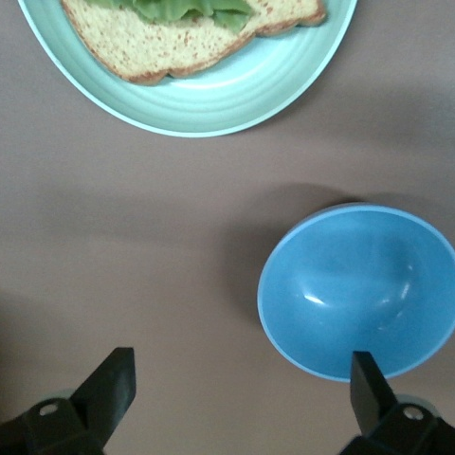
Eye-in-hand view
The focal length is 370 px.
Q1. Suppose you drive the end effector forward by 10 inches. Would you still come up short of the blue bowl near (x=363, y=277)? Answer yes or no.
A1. No.

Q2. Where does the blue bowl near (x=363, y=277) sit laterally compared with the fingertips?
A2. 0.086 meters to the right, more or less.

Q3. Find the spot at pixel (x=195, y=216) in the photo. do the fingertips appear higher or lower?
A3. In the photo, the fingertips appear lower than the spot at pixel (x=195, y=216).

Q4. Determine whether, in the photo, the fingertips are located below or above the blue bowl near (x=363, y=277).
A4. In the photo, the fingertips are below the blue bowl near (x=363, y=277).

